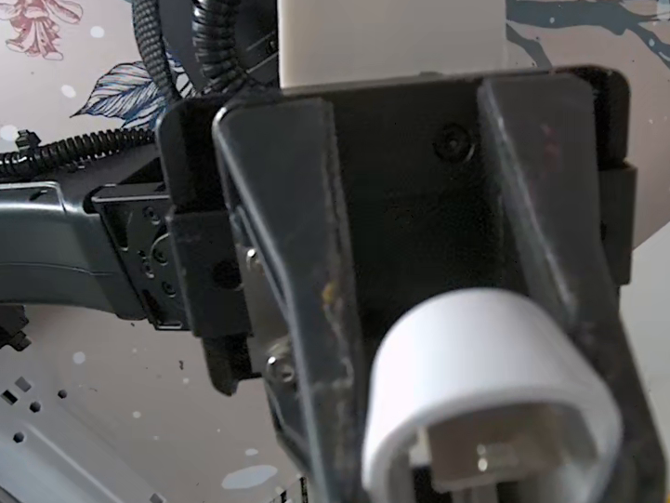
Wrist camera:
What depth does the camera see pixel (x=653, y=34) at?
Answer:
71.8 centimetres.
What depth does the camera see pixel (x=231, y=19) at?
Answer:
19.3 centimetres.
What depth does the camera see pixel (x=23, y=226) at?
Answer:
27.2 centimetres.
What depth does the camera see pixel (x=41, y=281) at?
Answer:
28.3 centimetres.
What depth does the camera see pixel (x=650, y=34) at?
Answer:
71.8 centimetres.
